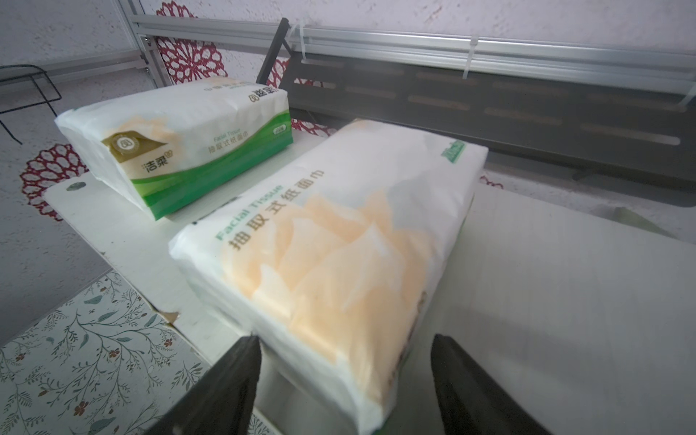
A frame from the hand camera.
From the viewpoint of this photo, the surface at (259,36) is 40 cm away.
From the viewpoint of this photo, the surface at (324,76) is 36 cm away.
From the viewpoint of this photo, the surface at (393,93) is 32 cm away.
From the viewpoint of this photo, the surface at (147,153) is 15 cm away.
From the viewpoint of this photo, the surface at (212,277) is 9 cm away.
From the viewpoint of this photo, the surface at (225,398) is 7 cm away.
